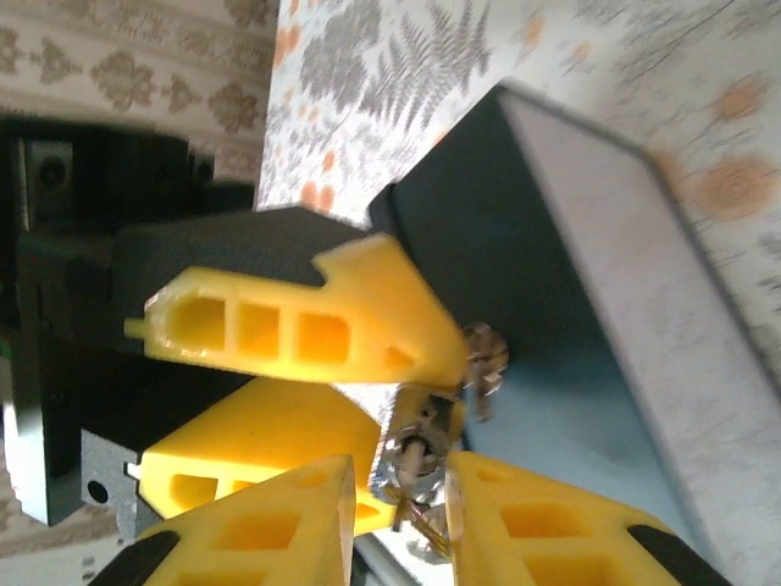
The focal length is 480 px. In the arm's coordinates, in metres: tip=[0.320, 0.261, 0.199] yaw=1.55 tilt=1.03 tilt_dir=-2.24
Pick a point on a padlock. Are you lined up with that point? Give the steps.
Padlock: pixel (427, 415)
Going straight down, the gripper lands at: (422, 469)
Error right in the image ≈ 0.001 m
Error up in the image ≈ 0.010 m
Image right, in the arm's axes = (cos(yaw), sin(yaw)) = (cos(1.55), sin(1.55)) = (0.021, 1.000)
Image up, in the arm's axes = (-sin(yaw), cos(yaw)) = (-1.000, 0.021)
Move = error right * image right + error up * image up = 0.001 * (0.021, 1.000) + 0.010 * (-1.000, 0.021) = (-0.010, 0.001) m
New position = tip + move = (0.320, 0.261) + (-0.010, 0.001) = (0.310, 0.262) m
Distance to move = sqrt((-0.010)^2 + 0.001^2) = 0.010 m
Lined up (within 0.02 m)? 0.010 < 0.02, so yes
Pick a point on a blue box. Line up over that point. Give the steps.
Blue box: pixel (586, 281)
Going straight down, the gripper lands at: (422, 469)
Error right in the image ≈ 0.005 m
Error up in the image ≈ 0.041 m
Image right, in the arm's axes = (cos(yaw), sin(yaw)) = (cos(1.55), sin(1.55)) = (0.021, 1.000)
Image up, in the arm's axes = (-sin(yaw), cos(yaw)) = (-1.000, 0.021)
Move = error right * image right + error up * image up = 0.005 * (0.021, 1.000) + 0.041 * (-1.000, 0.021) = (-0.041, 0.006) m
New position = tip + move = (0.320, 0.261) + (-0.041, 0.006) = (0.279, 0.267) m
Distance to move = sqrt((-0.041)^2 + 0.006^2) = 0.041 m
Lined up to begin with (within 0.02 m)? 0.041 >= 0.02, so no
